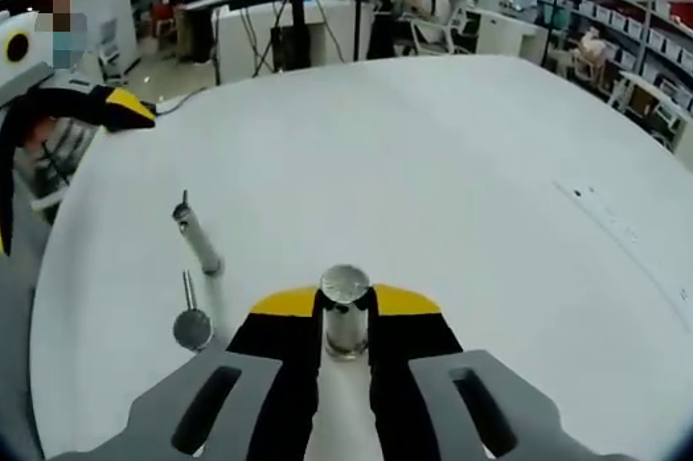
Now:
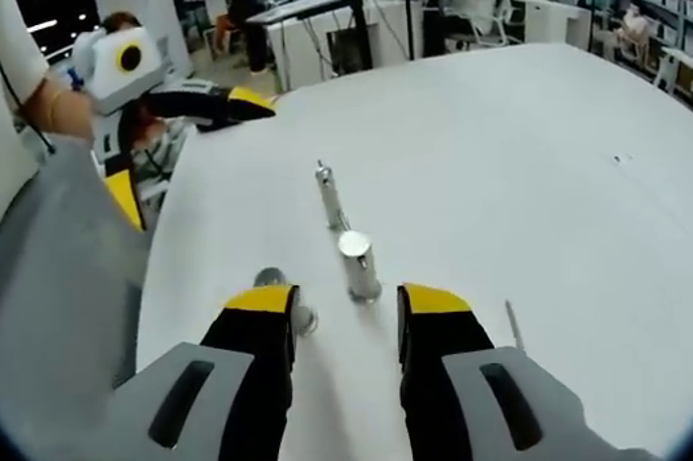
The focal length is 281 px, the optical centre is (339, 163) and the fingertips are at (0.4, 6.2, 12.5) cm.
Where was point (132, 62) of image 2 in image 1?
[19, 53]
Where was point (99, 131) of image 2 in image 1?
out of view
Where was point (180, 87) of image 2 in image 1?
[66, 84]
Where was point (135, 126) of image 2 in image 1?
[25, 125]
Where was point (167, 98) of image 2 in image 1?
[53, 95]
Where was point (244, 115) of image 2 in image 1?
[121, 122]
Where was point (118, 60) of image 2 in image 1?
[5, 49]
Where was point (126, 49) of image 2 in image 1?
[13, 37]
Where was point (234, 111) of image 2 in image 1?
[113, 116]
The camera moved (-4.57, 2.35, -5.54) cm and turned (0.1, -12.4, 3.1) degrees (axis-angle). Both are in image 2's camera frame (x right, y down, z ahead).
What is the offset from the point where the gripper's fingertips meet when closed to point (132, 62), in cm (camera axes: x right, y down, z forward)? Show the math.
Match in image 1: (19, 53)
Lens distortion: too large to triangulate
Depth ≈ 19.0 cm
Right of the camera ≈ -18.6 cm
Down from the camera ≈ -9.1 cm
From the fingertips = (right, down, depth) - fingertips = (-18.6, -9.1, 19.0) - (0.4, 6.2, 12.5) = (-19.0, -15.3, 6.5) cm
Is that point where the fingertips would close? no
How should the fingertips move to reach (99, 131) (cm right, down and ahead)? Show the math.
Match in image 1: out of view, so can't triangulate
Depth ≈ 18.2 cm
Right of the camera ≈ -21.5 cm
Down from the camera ≈ -2.9 cm
From the fingertips = (right, down, depth) - fingertips = (-21.5, -2.9, 18.2) - (0.4, 6.2, 12.5) = (-21.9, -9.1, 5.7) cm
Is that point where the fingertips would close? no
